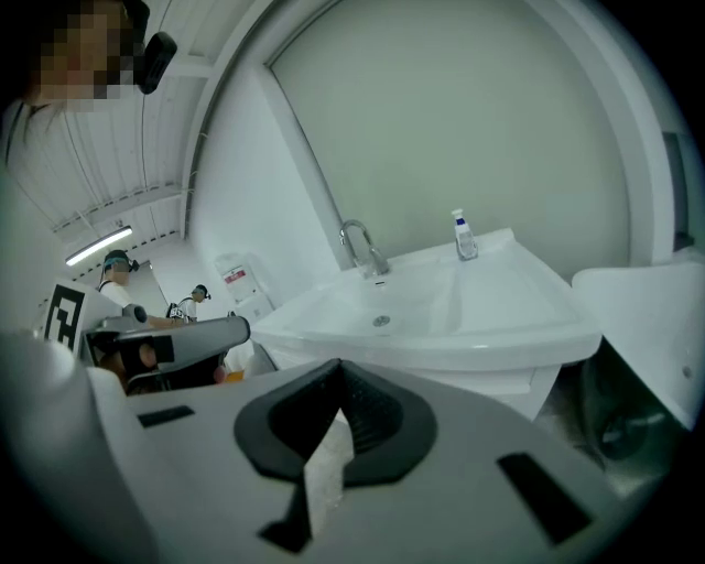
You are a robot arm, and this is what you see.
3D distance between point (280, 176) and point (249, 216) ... 51.3 cm
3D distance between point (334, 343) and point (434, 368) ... 19.8 cm
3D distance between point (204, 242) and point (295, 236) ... 227.5 cm
